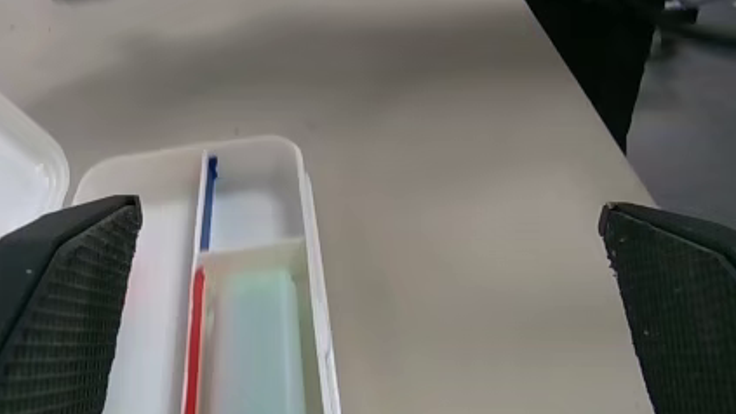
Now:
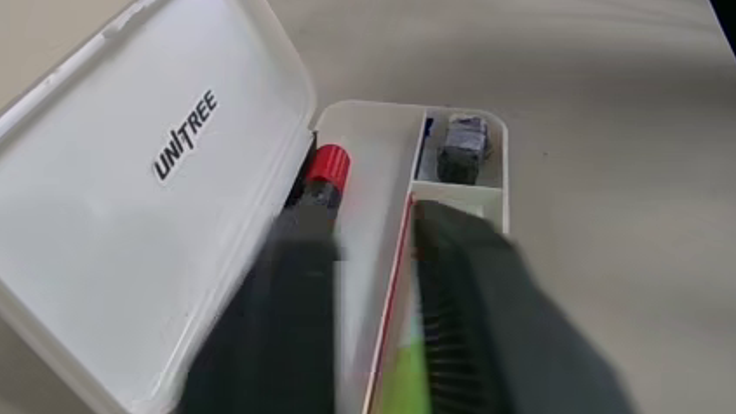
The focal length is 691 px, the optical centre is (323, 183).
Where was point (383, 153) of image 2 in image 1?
[167, 213]
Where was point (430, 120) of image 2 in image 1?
[213, 160]
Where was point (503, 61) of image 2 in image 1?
[292, 62]
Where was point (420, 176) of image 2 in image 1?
[211, 242]
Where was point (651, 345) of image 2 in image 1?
[507, 393]
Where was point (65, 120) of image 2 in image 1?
out of view
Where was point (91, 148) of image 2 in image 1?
out of view
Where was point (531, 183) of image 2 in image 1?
[342, 210]
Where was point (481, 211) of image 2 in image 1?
[285, 276]
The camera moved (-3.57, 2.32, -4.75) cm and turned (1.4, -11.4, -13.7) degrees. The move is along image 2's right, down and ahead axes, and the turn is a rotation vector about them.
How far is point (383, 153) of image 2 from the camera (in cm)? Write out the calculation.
In image 1: (167, 213)
Lens distortion: small
Corrected for the turn = (167, 213) rotated by (-1.4, 11.4, 13.7) degrees = (301, 208)
Parallax in x = 301 - 383 = -82 px
Pixels from centre = 301 - 323 = -22 px
Depth = (focal length × move right - pixels from centre × move ahead) / parallax = (691 × (-3.57) - (-22) × (-4.75)) / (-82) = (-2466.87 - 104.5) / (-82) = -2571.37 / (-82) = 31.4 cm
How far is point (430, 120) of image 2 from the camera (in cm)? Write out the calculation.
In image 1: (213, 160)
Lens distortion: small
Corrected for the turn = (213, 160) rotated by (-1.4, 11.4, 13.7) degrees = (357, 168)
Parallax in x = 357 - 430 = -73 px
Pixels from centre = 357 - 323 = 34 px
Depth = (focal length × move right - pixels from centre × move ahead) / parallax = (691 × (-3.57) - 34 × (-4.75)) / (-73) = (-2466.87 - (-161.5)) / (-73) = -2305.37 / (-73) = 31.6 cm
